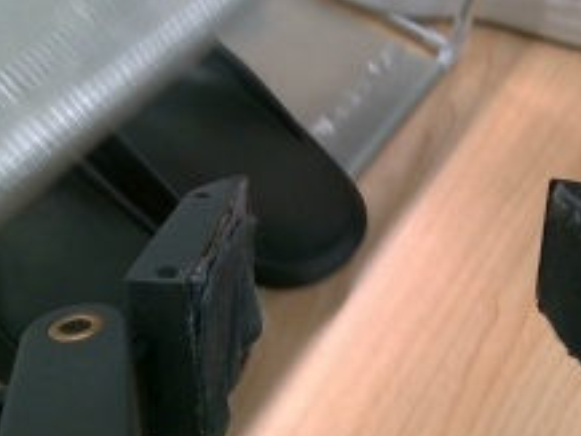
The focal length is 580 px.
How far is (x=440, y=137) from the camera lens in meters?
0.378

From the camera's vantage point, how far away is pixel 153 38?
13.6 cm

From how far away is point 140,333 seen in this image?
0.075m

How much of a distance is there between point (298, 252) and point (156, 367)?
211mm

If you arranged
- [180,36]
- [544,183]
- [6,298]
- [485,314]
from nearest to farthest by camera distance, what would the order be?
[180,36] → [6,298] → [485,314] → [544,183]

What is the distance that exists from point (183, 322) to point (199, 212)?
0.024 metres

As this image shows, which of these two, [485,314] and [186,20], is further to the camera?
[485,314]

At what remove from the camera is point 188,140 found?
319 mm

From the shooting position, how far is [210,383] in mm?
80

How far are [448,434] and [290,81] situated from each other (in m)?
0.238

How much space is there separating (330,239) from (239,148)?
7.3 centimetres

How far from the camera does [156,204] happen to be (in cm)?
28.9

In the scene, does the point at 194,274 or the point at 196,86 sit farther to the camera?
the point at 196,86

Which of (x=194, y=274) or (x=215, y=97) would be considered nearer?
(x=194, y=274)

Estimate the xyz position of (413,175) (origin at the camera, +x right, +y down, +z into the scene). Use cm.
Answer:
(7.8, -2.7, 36.1)

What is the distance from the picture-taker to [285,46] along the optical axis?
1.331 feet

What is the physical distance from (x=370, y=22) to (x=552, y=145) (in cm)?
15.9

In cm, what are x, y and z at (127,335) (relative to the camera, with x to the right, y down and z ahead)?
(-1.9, 1.4, 7.2)

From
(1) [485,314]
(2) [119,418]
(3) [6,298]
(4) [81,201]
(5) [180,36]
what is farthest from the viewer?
(1) [485,314]

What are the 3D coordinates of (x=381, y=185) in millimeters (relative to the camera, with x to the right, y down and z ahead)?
(56, -20, 355)

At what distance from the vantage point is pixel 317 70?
395 millimetres

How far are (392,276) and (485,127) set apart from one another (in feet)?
0.445

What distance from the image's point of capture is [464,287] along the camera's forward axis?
322 millimetres
